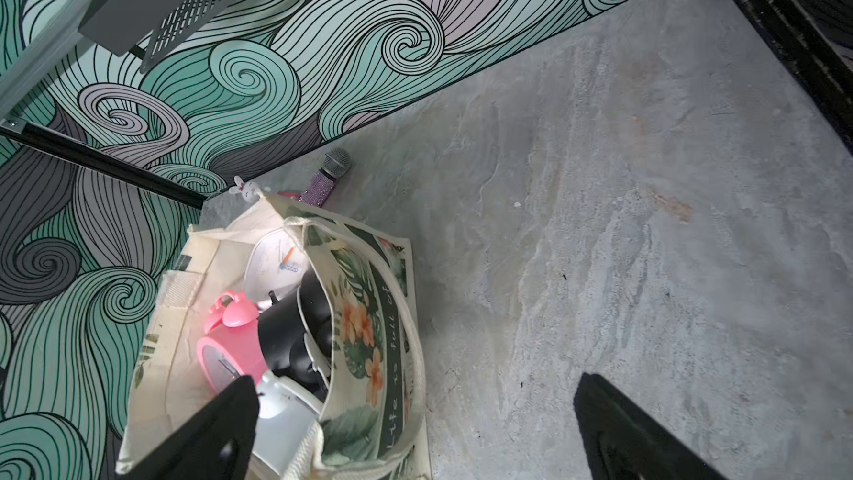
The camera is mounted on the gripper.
Starting from the current fingertip position, how should the arm move in the gripper frame to reach the bag strap, in mm? Use signs: + is right and down and forward.
Answer: -66, +146, +49
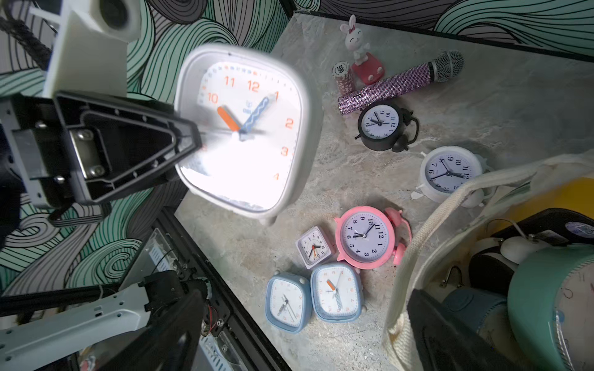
Starting from the current fingertip position, how should the arm move in the gripper frame to reach the teal clock near (287, 311), in mm? Count right and down and forward as positive.
Answer: -31, +309, +202
